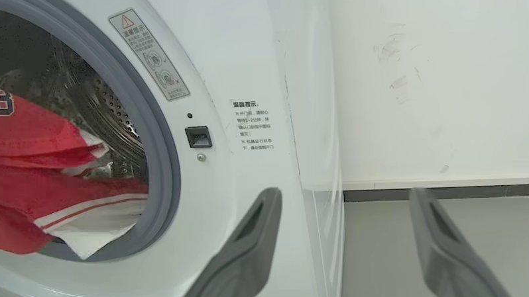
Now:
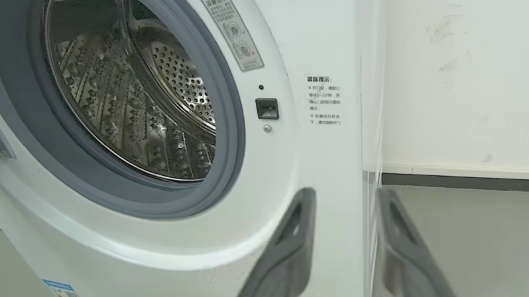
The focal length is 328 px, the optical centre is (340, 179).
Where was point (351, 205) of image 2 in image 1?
[296, 229]
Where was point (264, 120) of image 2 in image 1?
[197, 149]
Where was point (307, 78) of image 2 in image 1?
[233, 104]
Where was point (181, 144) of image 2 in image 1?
[128, 177]
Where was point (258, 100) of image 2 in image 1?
[188, 129]
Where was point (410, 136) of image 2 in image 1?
[368, 153]
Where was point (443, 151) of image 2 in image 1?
[401, 165]
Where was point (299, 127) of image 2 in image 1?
[232, 153]
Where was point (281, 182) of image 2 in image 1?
[222, 212]
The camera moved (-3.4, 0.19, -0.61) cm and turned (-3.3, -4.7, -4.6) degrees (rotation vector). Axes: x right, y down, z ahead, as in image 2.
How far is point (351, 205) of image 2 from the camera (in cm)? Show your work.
In image 1: (296, 229)
Lens distortion: small
With the camera's turn undone = (296, 229) rotated by (3.3, 4.7, 4.6) degrees = (320, 207)
Shift in x = 320 - 351 = -31 px
Pixels from centre = 320 - 340 = -20 px
Depth = (focal length * move right - pixels from centre * move ahead) / shift = (328 * (-3.4) - (-20) * (-0.61)) / (-31) = (-1115.2 - 12.2) / (-31) = -1127.4 / (-31) = 36.4 cm
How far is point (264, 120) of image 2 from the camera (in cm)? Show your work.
In image 1: (197, 149)
Lens distortion: small
With the camera's turn undone = (197, 149) rotated by (3.3, 4.7, 4.6) degrees = (230, 121)
Shift in x = 230 - 264 = -34 px
Pixels from centre = 230 - 340 = -110 px
Depth = (focal length * move right - pixels from centre * move ahead) / shift = (328 * (-3.4) - (-110) * (-0.61)) / (-34) = (-1115.2 - 67.1) / (-34) = -1182.3 / (-34) = 34.8 cm
